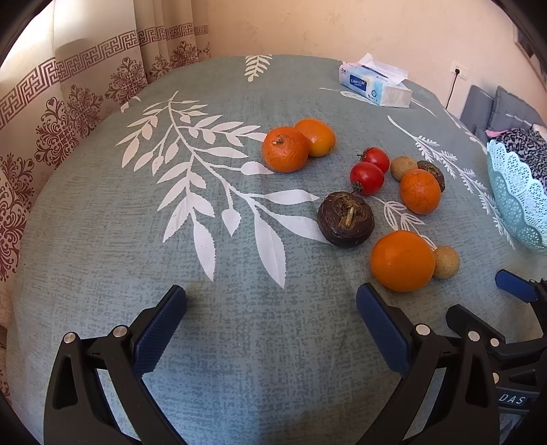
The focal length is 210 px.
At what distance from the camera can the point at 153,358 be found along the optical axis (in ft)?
0.214

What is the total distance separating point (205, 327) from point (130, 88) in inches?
21.88

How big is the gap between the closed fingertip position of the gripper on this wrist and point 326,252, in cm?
4.0

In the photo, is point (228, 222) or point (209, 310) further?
point (228, 222)

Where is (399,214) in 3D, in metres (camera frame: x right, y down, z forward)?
(0.106, -0.010, 0.152)

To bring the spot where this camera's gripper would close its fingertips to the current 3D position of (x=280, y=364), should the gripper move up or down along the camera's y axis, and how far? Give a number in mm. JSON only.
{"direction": "down", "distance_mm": 36}

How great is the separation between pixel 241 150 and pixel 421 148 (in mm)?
231

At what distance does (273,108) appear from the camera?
24.8 cm

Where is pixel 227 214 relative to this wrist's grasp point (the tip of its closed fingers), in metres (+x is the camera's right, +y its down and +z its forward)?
(-0.031, -0.043, 0.019)

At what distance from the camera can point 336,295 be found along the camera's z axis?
11.5 cm

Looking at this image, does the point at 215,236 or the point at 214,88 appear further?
the point at 214,88

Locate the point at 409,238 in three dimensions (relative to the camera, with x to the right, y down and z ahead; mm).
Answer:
(80, 7, 103)

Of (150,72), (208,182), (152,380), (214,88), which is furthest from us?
(150,72)

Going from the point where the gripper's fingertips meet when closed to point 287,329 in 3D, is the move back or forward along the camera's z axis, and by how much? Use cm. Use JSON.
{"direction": "back", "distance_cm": 2.8}

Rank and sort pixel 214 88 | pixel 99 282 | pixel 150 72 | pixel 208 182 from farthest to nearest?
pixel 150 72, pixel 214 88, pixel 208 182, pixel 99 282

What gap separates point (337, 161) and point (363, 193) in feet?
0.159

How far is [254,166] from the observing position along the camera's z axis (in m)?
0.179

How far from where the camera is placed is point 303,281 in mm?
120

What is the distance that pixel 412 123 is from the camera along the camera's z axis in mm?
257

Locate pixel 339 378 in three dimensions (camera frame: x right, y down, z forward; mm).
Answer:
(36, 79, 85)

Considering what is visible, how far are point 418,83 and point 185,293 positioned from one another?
1.490 m

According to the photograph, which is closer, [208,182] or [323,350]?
[323,350]

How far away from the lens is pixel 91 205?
149mm

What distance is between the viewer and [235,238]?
5.44 inches

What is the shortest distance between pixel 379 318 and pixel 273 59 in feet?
1.714

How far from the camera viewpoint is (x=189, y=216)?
0.148m

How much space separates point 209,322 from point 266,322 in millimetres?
31
